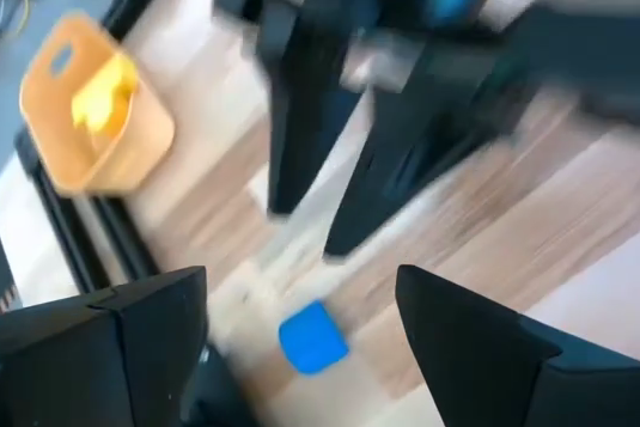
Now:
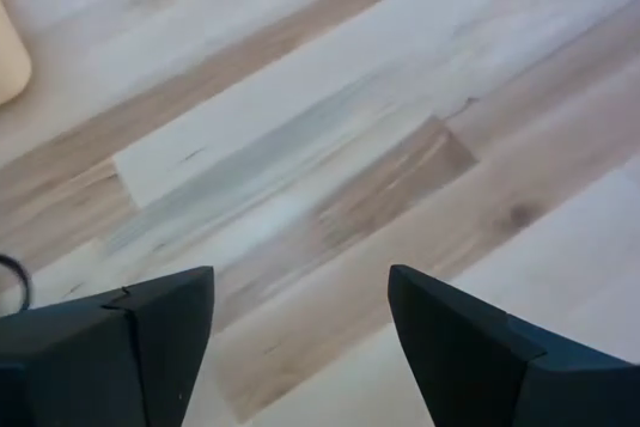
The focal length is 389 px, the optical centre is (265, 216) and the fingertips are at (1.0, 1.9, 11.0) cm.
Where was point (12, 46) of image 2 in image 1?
[157, 115]
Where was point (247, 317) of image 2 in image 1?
[384, 312]
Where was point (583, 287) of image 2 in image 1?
out of view
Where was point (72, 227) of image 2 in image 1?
[233, 249]
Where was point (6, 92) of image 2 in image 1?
[162, 150]
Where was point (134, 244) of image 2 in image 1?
[281, 257]
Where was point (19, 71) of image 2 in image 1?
[166, 130]
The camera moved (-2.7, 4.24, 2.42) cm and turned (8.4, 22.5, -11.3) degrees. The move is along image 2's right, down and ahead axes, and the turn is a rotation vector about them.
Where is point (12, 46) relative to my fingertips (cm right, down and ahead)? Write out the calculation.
Same point in image 1: (157, 115)
Lens distortion: small
With the camera's turn undone = (157, 115) rotated by (-8.4, -22.5, 11.3) degrees = (-8, 121)
Disparity in y = 121 − 46 = 75 px
Pixels from centre = 121 − 216 = -95 px
Depth = (focal length × move down − pixels from centre × move ahead) / disparity = (389 × 4.24 − (-95) × 2.42) / 75 = (1649.36 − (-229.9)) / 75 = 1879.26 / 75 = 25.1 cm
Right of the camera ≈ -16.6 cm
Down from the camera ≈ -11.2 cm
Offset = (right, down, depth) − fingertips = (-16.6, -11.2, 25.1) − (1.0, 1.9, 11.0) = (-17.6, -13.1, 14.1) cm
Between the fingers? no
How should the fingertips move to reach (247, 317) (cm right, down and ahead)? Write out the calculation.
Same point in image 1: (384, 312)
Lens distortion: small
With the camera's turn undone = (384, 312) rotated by (-8.4, -22.5, 11.3) degrees = (203, 378)
Disparity in y = 378 − 317 = 61 px
Pixels from centre = 378 − 216 = 162 px
Depth = (focal length × move down − pixels from centre × move ahead) / disparity = (389 × 4.24 − 162 × 2.42) / 61 = (1649.36 − 392.04) / 61 = 1257.32 / 61 = 20.6 cm
Right of the camera = (x − centre x) × depth / focal length = (247 − 265) × 20.6 / 389 = -1.0 cm
Down from the camera = (y − centre y) × depth / focal length = (317 − 216) × 20.6 / 389 = 5.3 cm
Offset = (right, down, depth) − fingertips = (-1.0, 5.3, 20.6) − (1.0, 1.9, 11.0) = (-2.0, 3.4, 9.6) cm
Between the fingers? no
